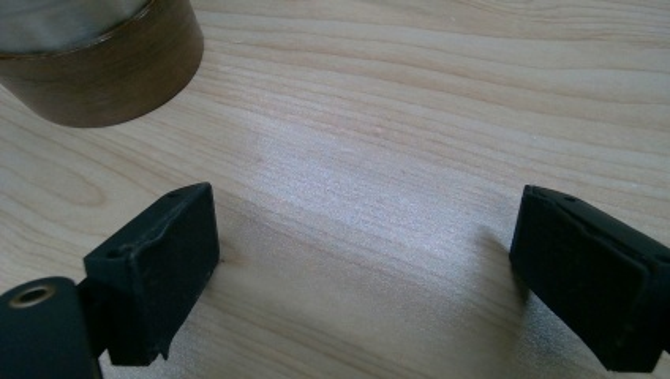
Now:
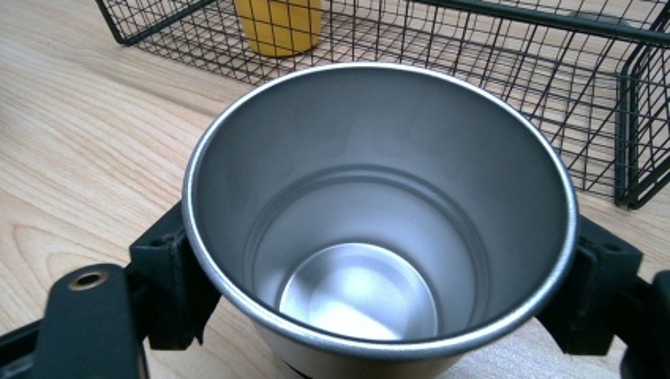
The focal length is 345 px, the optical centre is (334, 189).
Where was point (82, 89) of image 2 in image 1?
out of view
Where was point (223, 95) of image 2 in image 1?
out of view
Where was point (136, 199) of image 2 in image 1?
out of view
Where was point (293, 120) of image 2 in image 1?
out of view
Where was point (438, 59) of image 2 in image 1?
out of view
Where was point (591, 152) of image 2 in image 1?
out of view
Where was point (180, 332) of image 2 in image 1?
on the gripper
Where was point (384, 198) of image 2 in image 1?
out of view
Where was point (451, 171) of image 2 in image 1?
out of view
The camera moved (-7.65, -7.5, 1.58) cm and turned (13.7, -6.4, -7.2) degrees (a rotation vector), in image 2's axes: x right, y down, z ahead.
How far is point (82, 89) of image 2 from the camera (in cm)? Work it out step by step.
Match in image 1: out of view, so can't triangulate
Depth ≈ 24.7 cm
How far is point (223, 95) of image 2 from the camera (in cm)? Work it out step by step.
Match in image 1: out of view, so can't triangulate
Depth ≈ 23.7 cm
